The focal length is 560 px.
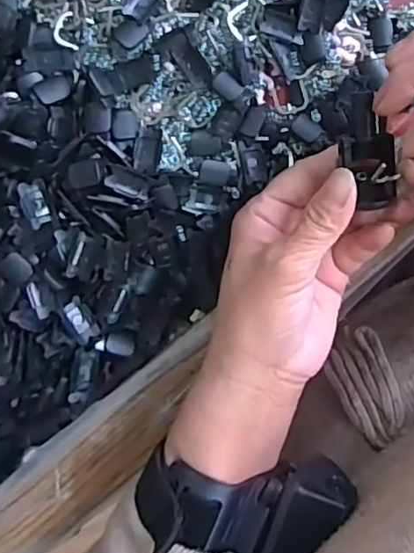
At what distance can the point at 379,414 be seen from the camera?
1.131 feet

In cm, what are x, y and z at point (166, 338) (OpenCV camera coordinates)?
(-1.9, 2.9, 34.2)

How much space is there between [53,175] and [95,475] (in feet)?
0.542

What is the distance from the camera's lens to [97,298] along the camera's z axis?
0.326 m

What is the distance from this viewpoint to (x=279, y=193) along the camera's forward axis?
0.270 meters

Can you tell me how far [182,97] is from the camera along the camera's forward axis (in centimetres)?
29.6

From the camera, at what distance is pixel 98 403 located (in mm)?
347

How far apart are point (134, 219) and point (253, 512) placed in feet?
0.489

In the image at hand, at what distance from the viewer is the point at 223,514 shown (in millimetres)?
287

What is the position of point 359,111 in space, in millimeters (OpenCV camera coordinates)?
(68, -74, 237)

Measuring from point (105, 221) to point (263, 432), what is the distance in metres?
0.128

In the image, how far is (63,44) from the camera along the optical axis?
29.0 centimetres

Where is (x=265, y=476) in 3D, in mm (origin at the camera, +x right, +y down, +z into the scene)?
(31, 90, 295)

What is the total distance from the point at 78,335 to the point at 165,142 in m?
0.110

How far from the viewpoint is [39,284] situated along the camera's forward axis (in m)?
0.323

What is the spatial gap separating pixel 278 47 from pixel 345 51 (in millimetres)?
38

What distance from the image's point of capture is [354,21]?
28.1cm
